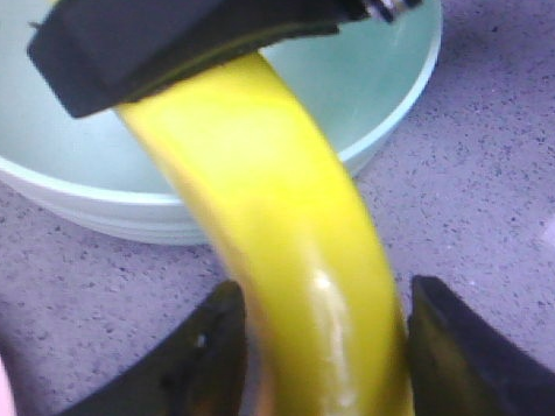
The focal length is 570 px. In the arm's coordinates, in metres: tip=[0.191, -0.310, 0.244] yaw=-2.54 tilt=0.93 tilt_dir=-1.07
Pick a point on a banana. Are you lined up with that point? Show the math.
Banana: at (245, 155)
Spot straight below the gripper: (323, 347)
Gap right in the image: about -0.020 m
Gap up in the image: about 0.034 m
Image right, in the arm's axes = (cos(yaw), sin(yaw)) = (cos(-2.54), sin(-2.54)) = (-0.824, -0.566)
Image up, in the arm's axes = (-sin(yaw), cos(yaw)) = (0.566, -0.824)
Move = gap right * image right + gap up * image up = -0.020 * (-0.824, -0.566) + 0.034 * (0.566, -0.824) = (0.036, -0.017) m
New position = tip + move = (0.191, -0.310) + (0.036, -0.017) = (0.227, -0.327) m
Distance to move = sqrt(0.036^2 + (-0.017)^2) = 0.040 m
Lined up (within 0.02 m)? 0.040 >= 0.02, so no
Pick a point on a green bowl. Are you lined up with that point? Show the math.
Green bowl: at (359, 78)
Spot straight below the gripper: (323, 347)
Gap right in the image: about 0.030 m
Gap up in the image: about 0.161 m
Image right, in the arm's axes = (cos(yaw), sin(yaw)) = (cos(-2.54), sin(-2.54)) = (-0.824, -0.566)
Image up, in the arm's axes = (-sin(yaw), cos(yaw)) = (0.566, -0.824)
Move = gap right * image right + gap up * image up = 0.030 * (-0.824, -0.566) + 0.161 * (0.566, -0.824) = (0.066, -0.150) m
New position = tip + move = (0.191, -0.310) + (0.066, -0.150) = (0.257, -0.460) m
Distance to move = sqrt(0.066^2 + (-0.150)^2) = 0.164 m
Lined up (within 0.02 m)? 0.164 >= 0.02, so no
